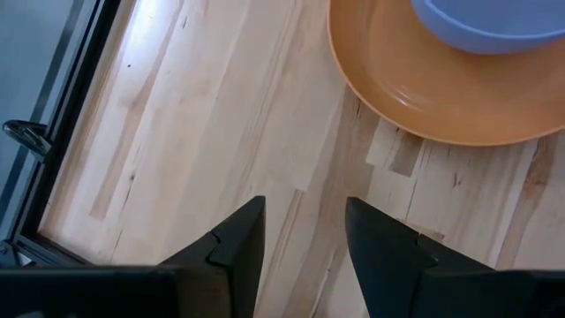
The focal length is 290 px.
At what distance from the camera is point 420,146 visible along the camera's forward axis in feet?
0.865

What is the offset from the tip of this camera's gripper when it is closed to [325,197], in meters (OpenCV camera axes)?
(0.030, 0.016, 0.172)

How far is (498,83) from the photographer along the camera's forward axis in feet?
0.821

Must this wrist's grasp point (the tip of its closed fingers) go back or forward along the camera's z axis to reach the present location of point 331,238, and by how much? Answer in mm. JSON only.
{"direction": "forward", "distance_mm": 168}

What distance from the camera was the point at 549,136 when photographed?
23.9 centimetres

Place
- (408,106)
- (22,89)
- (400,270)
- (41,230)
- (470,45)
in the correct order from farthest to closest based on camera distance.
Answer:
(22,89), (41,230), (408,106), (470,45), (400,270)

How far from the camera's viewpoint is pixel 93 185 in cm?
35.1

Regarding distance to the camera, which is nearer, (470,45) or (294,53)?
(470,45)

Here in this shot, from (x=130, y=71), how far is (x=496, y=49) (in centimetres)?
37.5

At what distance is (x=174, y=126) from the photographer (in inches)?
12.97

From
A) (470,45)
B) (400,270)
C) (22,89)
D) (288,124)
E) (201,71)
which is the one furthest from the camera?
(22,89)

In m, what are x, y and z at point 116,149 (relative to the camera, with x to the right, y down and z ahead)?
(-0.206, -0.014, 0.347)

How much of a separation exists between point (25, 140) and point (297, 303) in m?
0.368

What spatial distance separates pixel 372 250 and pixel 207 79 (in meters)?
0.293

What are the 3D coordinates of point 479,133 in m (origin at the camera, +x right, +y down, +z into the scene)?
(0.166, -0.023, 0.241)

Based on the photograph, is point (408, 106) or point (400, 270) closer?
point (400, 270)

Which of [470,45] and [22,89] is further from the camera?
[22,89]

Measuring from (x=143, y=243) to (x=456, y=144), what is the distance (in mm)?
337

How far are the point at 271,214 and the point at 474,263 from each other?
241 mm

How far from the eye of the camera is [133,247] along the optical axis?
331mm

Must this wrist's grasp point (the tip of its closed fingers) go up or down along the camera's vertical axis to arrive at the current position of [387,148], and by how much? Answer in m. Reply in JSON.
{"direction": "up", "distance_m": 0.031}

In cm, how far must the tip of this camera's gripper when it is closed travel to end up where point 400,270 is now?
4.8

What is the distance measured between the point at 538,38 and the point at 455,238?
0.164 meters

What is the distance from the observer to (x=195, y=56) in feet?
1.081

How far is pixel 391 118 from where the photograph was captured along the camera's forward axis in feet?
0.824

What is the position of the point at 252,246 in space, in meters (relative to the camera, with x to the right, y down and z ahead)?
(-0.009, 0.023, 0.079)

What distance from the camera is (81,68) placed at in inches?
13.86
